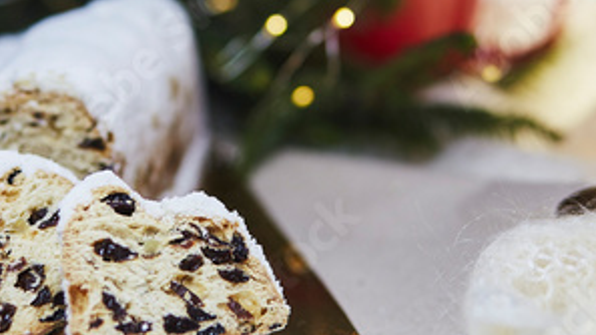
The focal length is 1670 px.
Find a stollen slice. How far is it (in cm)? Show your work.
Pixel: (159, 281)
Opposite edges: (63, 259), (287, 309)
Size in pixels = √((287 − 63)² + (309 − 259)²) = 230 px
Actual size ≈ 7.5 cm
Distance = focal length × actual size / size in pixels = 1670 × 7.5 / 230 = 54.5 cm
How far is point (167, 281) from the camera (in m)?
0.545
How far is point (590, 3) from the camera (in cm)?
91.0
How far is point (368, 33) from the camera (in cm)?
79.2
